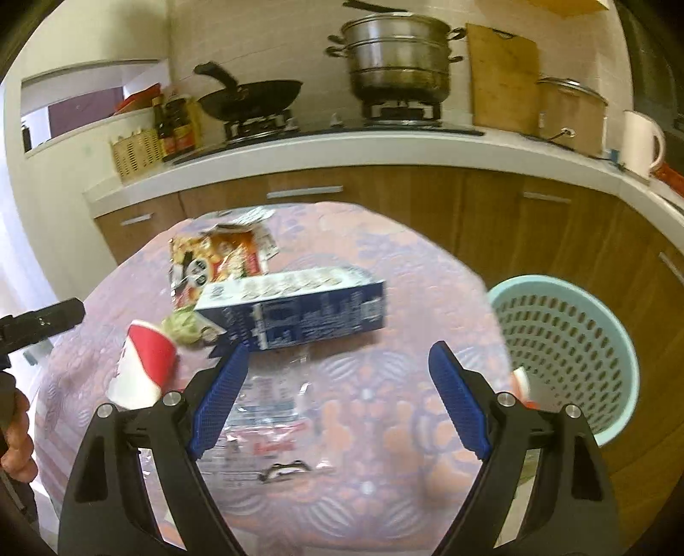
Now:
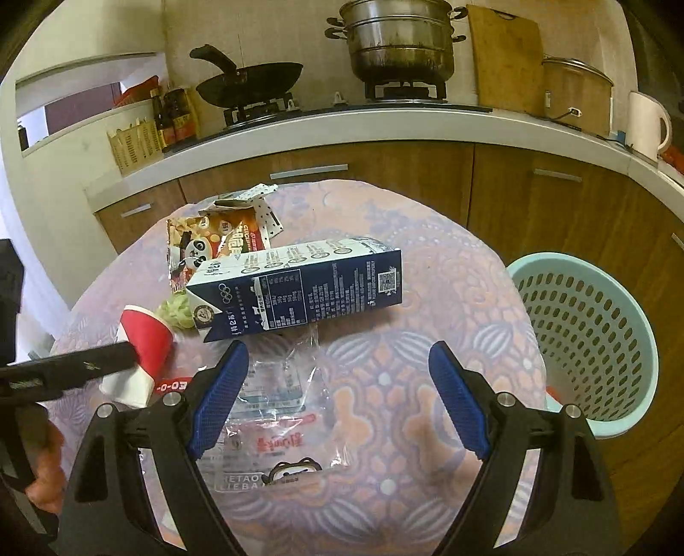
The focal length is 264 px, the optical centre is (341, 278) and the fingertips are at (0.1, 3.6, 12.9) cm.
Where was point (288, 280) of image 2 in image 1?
[284, 308]
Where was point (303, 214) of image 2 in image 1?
[298, 236]
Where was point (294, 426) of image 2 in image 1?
[287, 433]
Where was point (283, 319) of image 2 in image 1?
[279, 340]
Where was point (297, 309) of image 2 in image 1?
[292, 332]
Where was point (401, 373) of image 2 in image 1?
[381, 389]
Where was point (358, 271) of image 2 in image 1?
[346, 300]
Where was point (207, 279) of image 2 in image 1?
[213, 303]
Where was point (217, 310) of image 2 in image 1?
[221, 331]
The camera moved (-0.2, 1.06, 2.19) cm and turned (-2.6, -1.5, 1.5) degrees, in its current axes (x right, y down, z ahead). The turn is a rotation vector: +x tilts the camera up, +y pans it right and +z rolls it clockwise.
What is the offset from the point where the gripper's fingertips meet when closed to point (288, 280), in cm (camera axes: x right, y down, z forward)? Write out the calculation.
Match in image 1: (284, 308)
Lens distortion: small
Without the rotation = (284, 308) rotated by (2.6, 1.5, -1.5) degrees = (292, 297)
Parallax in y = 297 - 280 = 17 px
Pixels from centre = 297 - 278 = 19 px
Depth = (focal length * move down - pixels from centre * move ahead) / parallax = (264 * 1.06 - 19 * 2.19) / 17 = (279.84 - 41.61) / 17 = 238.23 / 17 = 14.0 cm
Right of the camera = (x - centre x) * depth / focal length = (288 - 341) * 14.0 / 264 = -2.8 cm
Down from the camera = (y - centre y) * depth / focal length = (280 - 278) * 14.0 / 264 = 0.1 cm
Offset = (right, down, depth) - fingertips = (-2.8, 0.1, 14.0) - (0.1, 3.6, 12.9) = (-2.9, -3.5, 1.1) cm
If I closed now, would that point be between the fingertips? no
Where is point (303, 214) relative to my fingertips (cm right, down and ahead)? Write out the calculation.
Match in image 1: (298, 236)
Lens distortion: too large to triangulate
Depth: about 32.1 cm
Right of the camera: about -4.7 cm
Down from the camera: about -8.1 cm
Offset = (right, down, depth) - fingertips = (-4.7, -8.1, 32.1) - (0.1, 3.6, 12.9) = (-4.8, -11.7, 19.2) cm
If I closed now, would that point be between the fingertips? no
